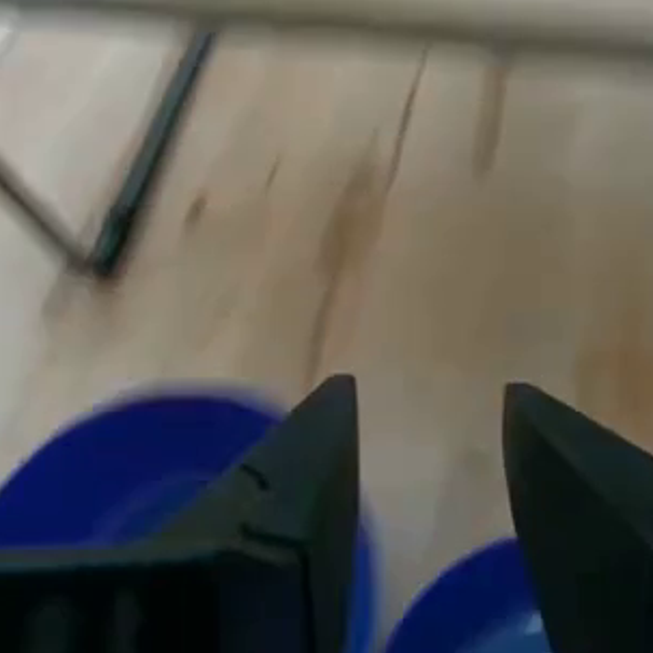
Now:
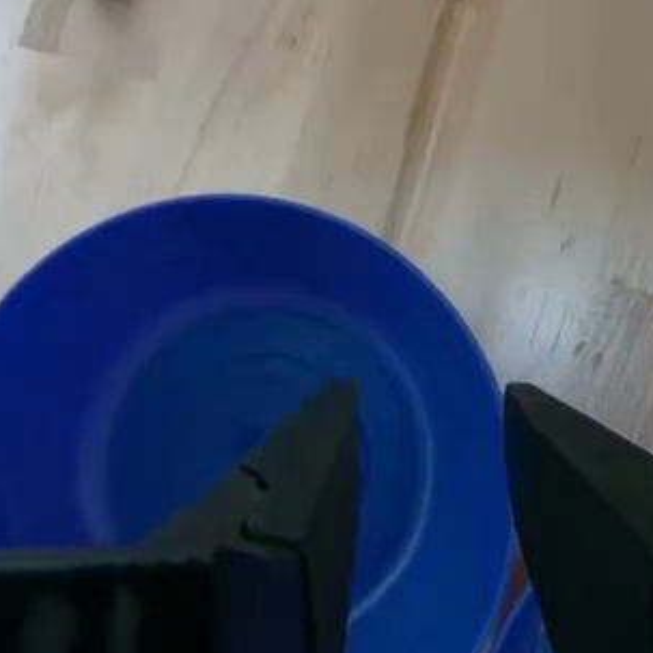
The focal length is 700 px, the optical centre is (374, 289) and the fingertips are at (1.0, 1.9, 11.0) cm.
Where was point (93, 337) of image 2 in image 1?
[76, 509]
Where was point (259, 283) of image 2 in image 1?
[200, 465]
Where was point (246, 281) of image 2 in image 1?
[191, 464]
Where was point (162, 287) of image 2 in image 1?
[130, 471]
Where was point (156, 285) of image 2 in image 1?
[125, 469]
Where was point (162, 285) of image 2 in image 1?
[130, 469]
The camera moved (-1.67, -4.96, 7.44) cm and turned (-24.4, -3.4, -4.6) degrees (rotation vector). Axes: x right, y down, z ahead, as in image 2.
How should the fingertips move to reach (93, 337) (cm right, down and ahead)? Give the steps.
Match in image 1: (76, 509)
Lens distortion: small
Corrected for the turn = (76, 509) rotated by (24.4, 3.4, 4.6) degrees = (129, 181)
Shift in y = 181 − 337 = -156 px
Pixels from centre = 181 − 289 = -108 px
Depth = (focal length × move down − pixels from centre × move ahead) / shift = (700 × (-4.96) − (-108) × 7.44) / (-156) = (-3472 − (-803.52)) / (-156) = -2668.48 / (-156) = 17.1 cm
Right of the camera = (x − centre x) × depth / focal length = (93 − 374) × 17.1 / 700 = -6.9 cm
Down from the camera = (y − centre y) × depth / focal length = (337 − 289) × 17.1 / 700 = 1.2 cm
From the fingertips = (right, down, depth) − fingertips = (-6.9, 1.2, 17.1) − (1.0, 1.9, 11.0) = (-7.9, -0.7, 6.1) cm
Would the fingertips close on that exact spot? no
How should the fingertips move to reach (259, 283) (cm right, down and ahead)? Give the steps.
Match in image 1: (200, 465)
Lens distortion: small
Corrected for the turn = (200, 465) rotated by (24.4, 3.4, 4.6) degrees = (244, 149)
Shift in y = 149 − 283 = -134 px
Pixels from centre = 149 − 289 = -140 px
Depth = (focal length × move down − pixels from centre × move ahead) / shift = (700 × (-4.96) − (-140) × 7.44) / (-134) = (-3472 − (-1041.6)) / (-134) = -2430.4 / (-134) = 18.1 cm
Right of the camera = (x − centre x) × depth / focal length = (259 − 374) × 18.1 / 700 = -3.0 cm
Down from the camera = (y − centre y) × depth / focal length = (283 − 289) × 18.1 / 700 = -0.2 cm
From the fingertips = (right, down, depth) − fingertips = (-3.0, -0.2, 18.1) − (1.0, 1.9, 11.0) = (-4.0, -2.1, 7.1) cm
Would the fingertips close on that exact spot? no
